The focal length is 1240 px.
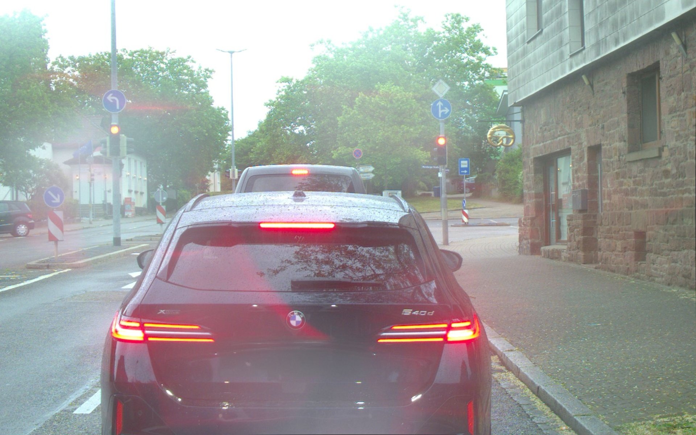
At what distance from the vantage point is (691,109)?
646 inches

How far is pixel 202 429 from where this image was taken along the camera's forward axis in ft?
17.3

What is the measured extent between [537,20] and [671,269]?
30.3 feet

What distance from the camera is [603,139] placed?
21128 millimetres

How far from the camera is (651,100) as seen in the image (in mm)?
18912

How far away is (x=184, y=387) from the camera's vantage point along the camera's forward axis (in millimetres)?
5323

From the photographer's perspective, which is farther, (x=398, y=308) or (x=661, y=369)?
(x=661, y=369)

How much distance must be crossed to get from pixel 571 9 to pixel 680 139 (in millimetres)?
5797

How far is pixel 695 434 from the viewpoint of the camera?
717 cm

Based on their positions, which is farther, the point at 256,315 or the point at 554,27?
the point at 554,27

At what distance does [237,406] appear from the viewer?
17.3ft

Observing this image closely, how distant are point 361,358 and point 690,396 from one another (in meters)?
3.96

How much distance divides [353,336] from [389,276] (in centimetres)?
30

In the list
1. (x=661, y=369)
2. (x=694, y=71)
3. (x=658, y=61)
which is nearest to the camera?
(x=661, y=369)

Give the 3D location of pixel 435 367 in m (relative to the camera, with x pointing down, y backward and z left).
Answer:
(0.66, -5.33, -0.38)

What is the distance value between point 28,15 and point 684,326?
51.4m

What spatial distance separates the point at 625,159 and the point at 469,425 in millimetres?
15099

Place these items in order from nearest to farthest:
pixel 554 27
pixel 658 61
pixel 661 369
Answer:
pixel 661 369
pixel 658 61
pixel 554 27

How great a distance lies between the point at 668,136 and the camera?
714 inches

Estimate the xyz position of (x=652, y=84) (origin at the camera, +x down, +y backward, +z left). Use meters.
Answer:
(-1.96, -18.98, -4.69)

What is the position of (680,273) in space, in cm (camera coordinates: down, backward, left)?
(81, -1678, -453)

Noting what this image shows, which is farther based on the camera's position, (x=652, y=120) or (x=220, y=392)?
(x=652, y=120)

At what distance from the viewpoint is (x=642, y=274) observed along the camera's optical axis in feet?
60.7
